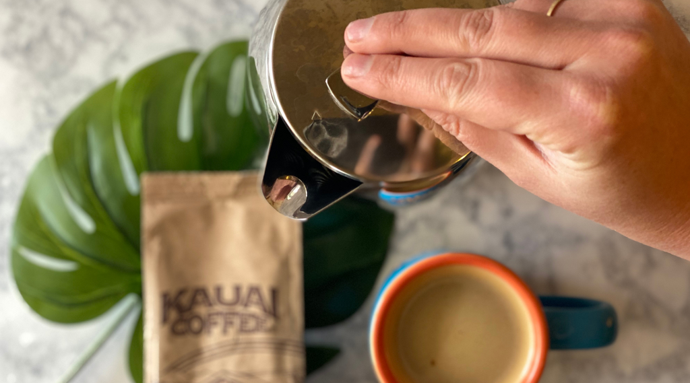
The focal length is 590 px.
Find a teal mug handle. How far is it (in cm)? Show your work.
Pixel: (579, 322)
Edge pixels: (546, 316), (617, 330)
Apparent size = √((617 - 546)² + (330 - 316)²) = 72 px
True size ≈ 3.6 cm
Distance from the camera = focal length · true size / apparent size = 590 · 3.6 / 72 = 29.5 cm
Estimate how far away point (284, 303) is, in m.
0.299
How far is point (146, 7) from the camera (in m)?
0.331
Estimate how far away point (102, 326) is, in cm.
32.0
